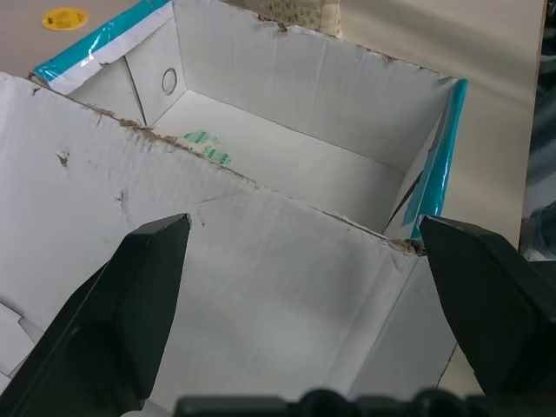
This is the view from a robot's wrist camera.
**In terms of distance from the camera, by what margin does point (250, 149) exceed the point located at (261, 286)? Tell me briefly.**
Close to 0.130 meters.

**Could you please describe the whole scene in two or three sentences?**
An open, worn white cardboard box with teal tape on its corners sits on a beige surface, with a piece of green-printed tape visible inside it. Two dark gripper fingers reach in from the lower left and lower right of the view. A yellow oval sticker is on the surface near the top left, and some dark and clear items are partly visible at the right edge.

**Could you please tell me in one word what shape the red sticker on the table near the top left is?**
Oval (though it's yellow, not red).

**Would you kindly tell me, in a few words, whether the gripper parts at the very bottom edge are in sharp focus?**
No, they are blurry.

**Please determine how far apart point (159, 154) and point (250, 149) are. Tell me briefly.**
Looks like 0.131 meters.

